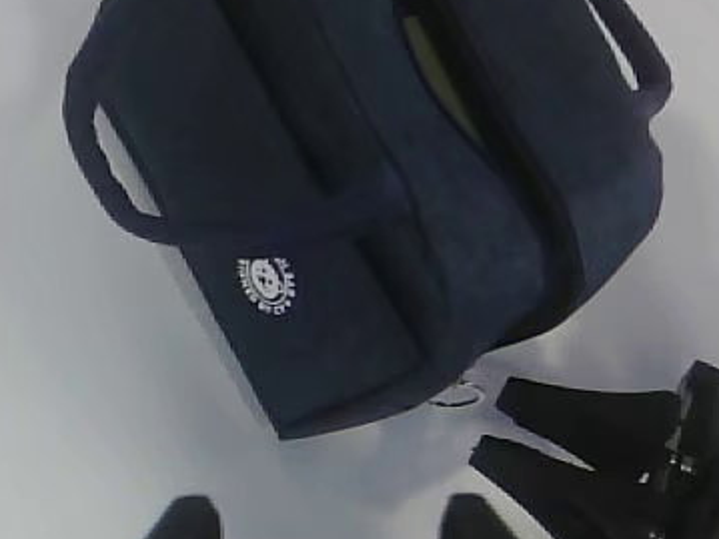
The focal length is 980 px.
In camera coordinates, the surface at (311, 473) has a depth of 504 millimeters.
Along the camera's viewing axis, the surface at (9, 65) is 507 millimeters out.
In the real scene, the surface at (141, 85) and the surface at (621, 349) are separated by 324 millimeters, point to point.
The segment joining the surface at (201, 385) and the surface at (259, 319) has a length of 76 millimeters.
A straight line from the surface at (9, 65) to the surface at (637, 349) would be 389 millimeters long.
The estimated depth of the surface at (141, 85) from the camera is 429 millimeters.
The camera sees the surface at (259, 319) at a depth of 439 millimeters.
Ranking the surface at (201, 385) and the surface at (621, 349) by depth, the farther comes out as the surface at (621, 349).
